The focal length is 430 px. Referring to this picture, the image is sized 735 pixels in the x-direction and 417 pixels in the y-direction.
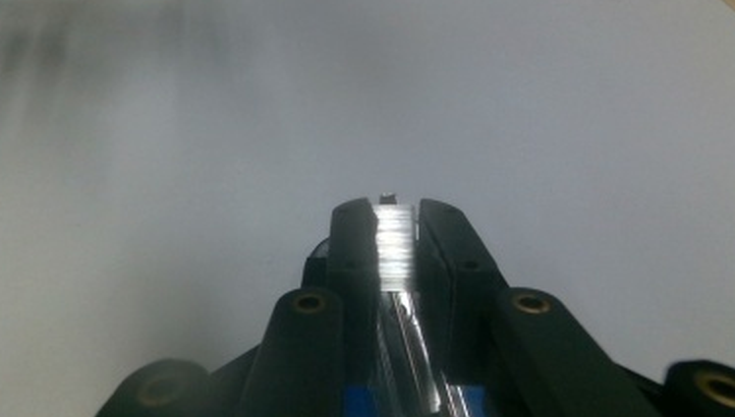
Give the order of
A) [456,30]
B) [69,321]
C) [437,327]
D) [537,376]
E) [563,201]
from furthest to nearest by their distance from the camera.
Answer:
[456,30], [563,201], [69,321], [437,327], [537,376]

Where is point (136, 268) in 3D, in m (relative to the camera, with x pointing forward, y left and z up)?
(0.172, 0.095, -0.025)

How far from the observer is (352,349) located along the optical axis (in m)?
0.075

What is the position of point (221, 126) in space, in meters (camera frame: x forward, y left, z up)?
(0.217, 0.075, 0.042)

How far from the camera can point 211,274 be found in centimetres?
17.0

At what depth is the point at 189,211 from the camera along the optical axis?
0.614ft

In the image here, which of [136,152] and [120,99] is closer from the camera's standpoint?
[136,152]

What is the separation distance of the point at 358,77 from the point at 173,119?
10.1cm

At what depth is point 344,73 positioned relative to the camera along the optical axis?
9.39 inches

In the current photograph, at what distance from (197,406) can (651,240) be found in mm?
181

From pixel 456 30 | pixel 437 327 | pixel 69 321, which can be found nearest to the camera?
pixel 437 327

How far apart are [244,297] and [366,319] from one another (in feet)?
0.332

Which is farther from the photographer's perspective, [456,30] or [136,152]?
[456,30]

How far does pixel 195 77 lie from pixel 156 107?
0.029 metres

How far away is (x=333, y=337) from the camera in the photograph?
0.060m

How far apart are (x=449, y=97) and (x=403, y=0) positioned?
3.80 inches

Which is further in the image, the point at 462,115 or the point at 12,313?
the point at 462,115

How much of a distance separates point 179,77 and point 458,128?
15.9 cm

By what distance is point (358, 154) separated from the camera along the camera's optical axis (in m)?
0.204

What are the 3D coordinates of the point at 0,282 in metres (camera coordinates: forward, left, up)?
(0.169, 0.150, -0.030)

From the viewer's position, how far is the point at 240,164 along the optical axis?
203 millimetres

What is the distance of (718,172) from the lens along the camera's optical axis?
192 mm

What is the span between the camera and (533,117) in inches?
8.47
